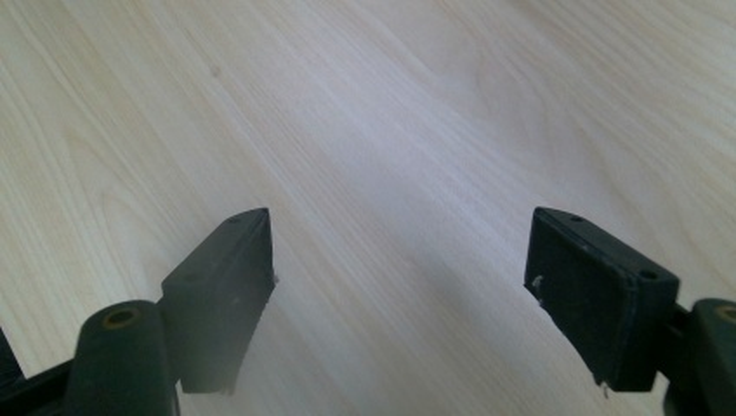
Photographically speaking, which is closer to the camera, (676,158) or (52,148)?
(676,158)

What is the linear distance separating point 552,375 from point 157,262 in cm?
17.5

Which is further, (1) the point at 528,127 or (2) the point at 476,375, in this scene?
(1) the point at 528,127

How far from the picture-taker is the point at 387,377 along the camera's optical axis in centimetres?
15.2

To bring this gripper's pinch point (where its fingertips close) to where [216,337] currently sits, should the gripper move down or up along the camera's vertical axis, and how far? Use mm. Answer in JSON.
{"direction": "down", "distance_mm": 17}

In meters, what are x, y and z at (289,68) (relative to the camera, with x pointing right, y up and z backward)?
(-0.039, 0.070, -0.188)

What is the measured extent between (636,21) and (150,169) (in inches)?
9.54

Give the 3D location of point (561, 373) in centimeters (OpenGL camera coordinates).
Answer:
(7.5, -6.5, -14.6)

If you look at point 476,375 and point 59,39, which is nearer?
point 476,375

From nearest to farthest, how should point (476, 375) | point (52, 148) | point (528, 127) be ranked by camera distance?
1. point (476, 375)
2. point (528, 127)
3. point (52, 148)

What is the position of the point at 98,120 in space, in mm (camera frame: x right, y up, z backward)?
(-138, 45, -192)

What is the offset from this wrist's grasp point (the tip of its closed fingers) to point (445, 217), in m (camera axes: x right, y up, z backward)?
(0.025, 0.002, -0.051)

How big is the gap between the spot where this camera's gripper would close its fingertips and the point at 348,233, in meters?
0.057

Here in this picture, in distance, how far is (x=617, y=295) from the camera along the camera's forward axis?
2.73 inches

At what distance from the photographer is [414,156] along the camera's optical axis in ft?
0.563

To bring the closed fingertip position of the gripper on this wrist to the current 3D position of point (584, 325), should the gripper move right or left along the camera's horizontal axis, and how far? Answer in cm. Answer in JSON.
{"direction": "right", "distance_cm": 3.7}

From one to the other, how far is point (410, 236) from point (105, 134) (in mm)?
162

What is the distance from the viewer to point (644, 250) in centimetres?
15.2

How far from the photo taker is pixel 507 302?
0.503 ft

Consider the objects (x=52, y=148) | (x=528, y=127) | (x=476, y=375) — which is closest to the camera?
(x=476, y=375)

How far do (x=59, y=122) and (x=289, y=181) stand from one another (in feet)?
0.424

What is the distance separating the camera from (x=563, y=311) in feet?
0.282

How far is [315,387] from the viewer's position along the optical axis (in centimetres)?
15.3

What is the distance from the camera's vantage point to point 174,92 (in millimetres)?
192

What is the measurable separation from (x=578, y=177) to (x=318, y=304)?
12.4 centimetres

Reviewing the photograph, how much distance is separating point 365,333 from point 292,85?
12.2 centimetres

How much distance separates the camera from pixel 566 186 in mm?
162
